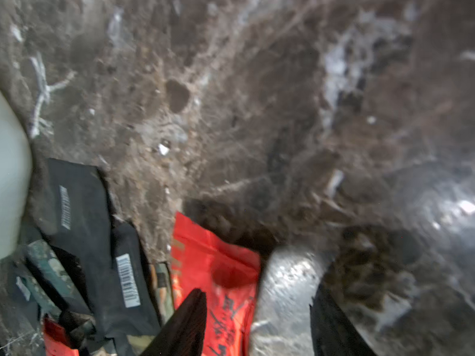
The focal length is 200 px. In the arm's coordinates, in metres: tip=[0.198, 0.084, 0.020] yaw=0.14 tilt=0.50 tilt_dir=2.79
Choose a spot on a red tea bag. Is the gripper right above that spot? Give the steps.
Red tea bag: pixel (216, 269)
Going straight down, the gripper lands at: (267, 277)
Gap right in the image: about -0.023 m
Gap up in the image: about 0.005 m
Image right, in the arm's axes = (cos(yaw), sin(yaw)) = (cos(0.14), sin(0.14)) = (0.990, 0.140)
Image up, in the arm's axes = (-sin(yaw), cos(yaw)) = (-0.140, 0.990)
Move = gap right * image right + gap up * image up = -0.023 * (0.990, 0.140) + 0.005 * (-0.140, 0.990) = (-0.023, 0.002) m
New position = tip + move = (0.198, 0.084) + (-0.023, 0.002) = (0.175, 0.086) m
Length of the move = sqrt((-0.023)^2 + 0.002^2) = 0.023 m
Lined up (within 0.02 m)? 0.023 >= 0.02, so no
